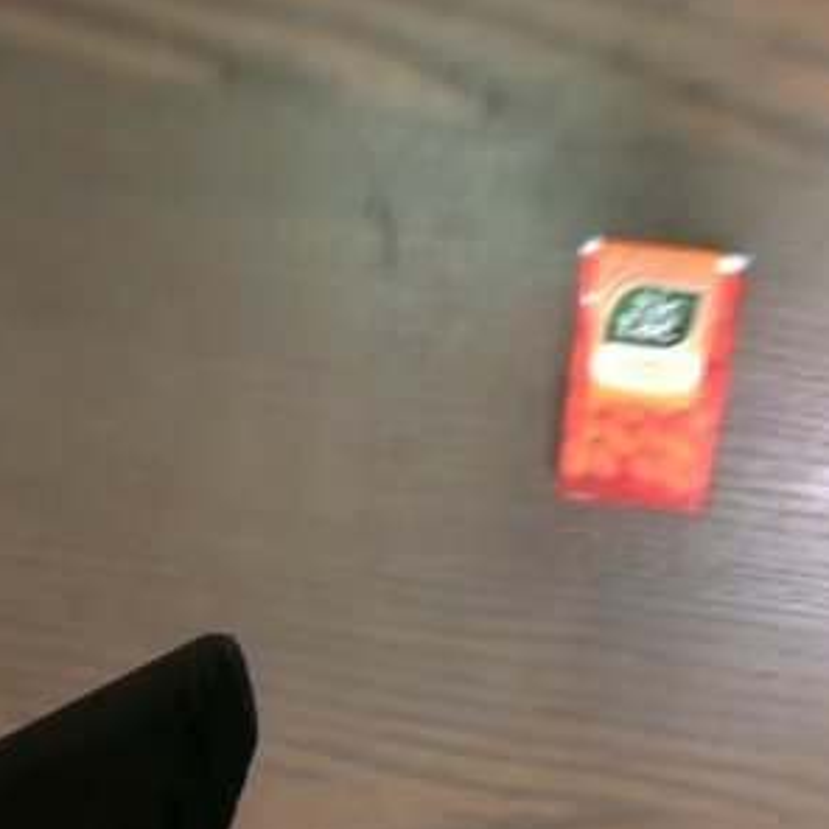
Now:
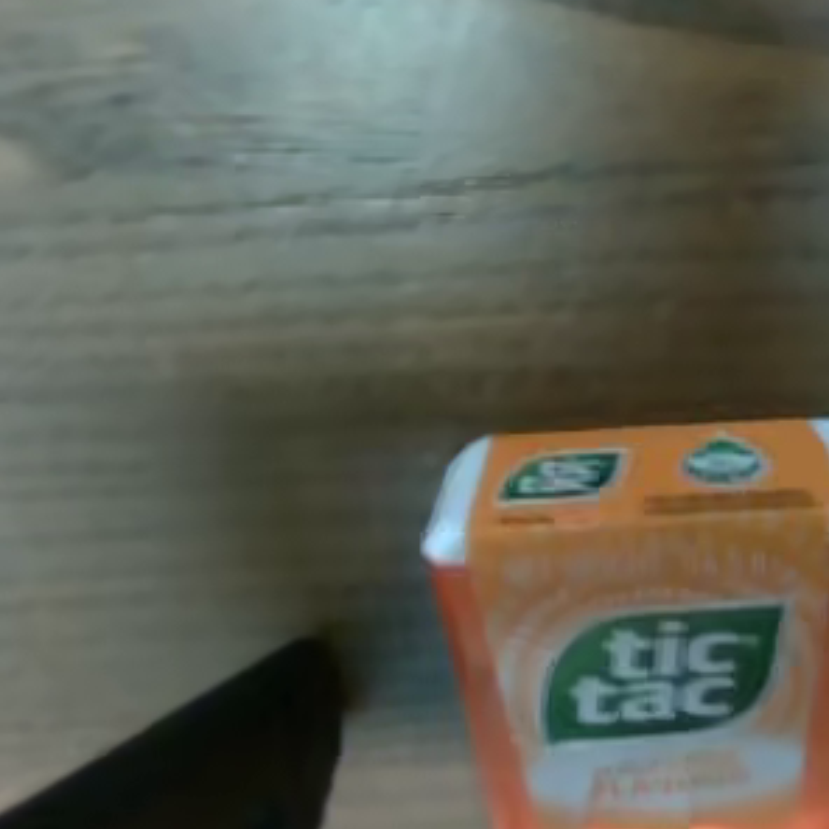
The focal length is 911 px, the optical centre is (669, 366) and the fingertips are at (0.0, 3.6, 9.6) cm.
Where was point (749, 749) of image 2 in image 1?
[680, 361]
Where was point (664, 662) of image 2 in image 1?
[653, 312]
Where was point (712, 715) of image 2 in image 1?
[668, 340]
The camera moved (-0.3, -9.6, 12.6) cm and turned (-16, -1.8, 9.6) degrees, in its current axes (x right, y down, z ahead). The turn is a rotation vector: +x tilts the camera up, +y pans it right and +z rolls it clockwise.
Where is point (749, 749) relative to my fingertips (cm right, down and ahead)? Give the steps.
Match in image 1: (680, 361)
Lens distortion: small
With the camera's turn undone = (680, 361) rotated by (16, 1.8, -9.6) degrees = (687, 96)
Parallax in y = 96 − 749 = -653 px
Pixels from centre = 96 − 366 = -270 px
Depth = (focal length × move down − pixels from centre × move ahead) / parallax = (911 × (-9.6) − (-270) × 12.6) / (-653) = (-8745.6 − (-3402)) / (-653) = -5343.6 / (-653) = 8.2 cm
Right of the camera = (x − centre x) × depth / focal length = (749 − 669) × 8.2 / 911 = 0.7 cm
Down from the camera = (y − centre y) × depth / focal length = (749 − 366) × 8.2 / 911 = 3.4 cm
Offset = (right, down, depth) − fingertips = (0.7, 3.4, 8.2) − (0.0, 3.6, 9.6) = (0.7, -0.2, -1.4) cm
If I closed now, would that point be between the fingertips? yes
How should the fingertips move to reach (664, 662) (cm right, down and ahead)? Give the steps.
Match in image 1: (653, 312)
Lens distortion: small
With the camera's turn undone = (653, 312) rotated by (16, 1.8, -9.6) degrees = (650, 48)
Parallax in y = 48 − 662 = -614 px
Pixels from centre = 48 − 366 = -318 px
Depth = (focal length × move down − pixels from centre × move ahead) / parallax = (911 × (-9.6) − (-318) × 12.6) / (-614) = (-8745.6 − (-4006.8)) / (-614) = -4738.8 / (-614) = 7.7 cm
Right of the camera = (x − centre x) × depth / focal length = (664 − 669) × 7.7 / 911 = 0.0 cm
Down from the camera = (y − centre y) × depth / focal length = (662 − 366) × 7.7 / 911 = 2.5 cm
Offset = (right, down, depth) − fingertips = (0.0, 2.5, 7.7) − (0.0, 3.6, 9.6) = (0.0, -1.1, -1.9) cm
If I closed now, would that point be between the fingertips? no
